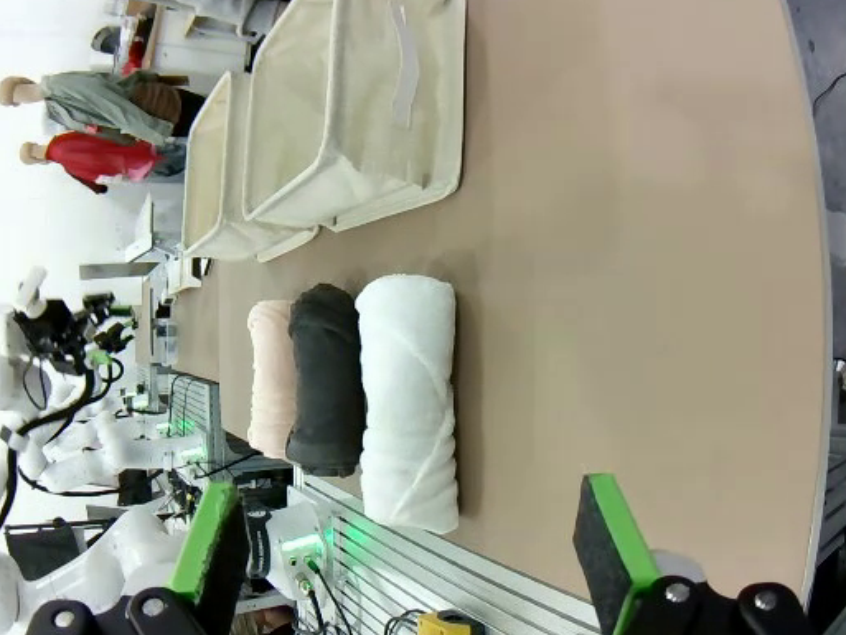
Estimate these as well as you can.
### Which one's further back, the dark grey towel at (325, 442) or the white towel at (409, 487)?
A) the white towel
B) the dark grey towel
B

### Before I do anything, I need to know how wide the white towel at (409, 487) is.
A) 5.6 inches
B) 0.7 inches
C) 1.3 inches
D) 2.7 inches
D

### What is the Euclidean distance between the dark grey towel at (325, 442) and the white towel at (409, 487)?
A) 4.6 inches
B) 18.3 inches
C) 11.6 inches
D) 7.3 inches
D

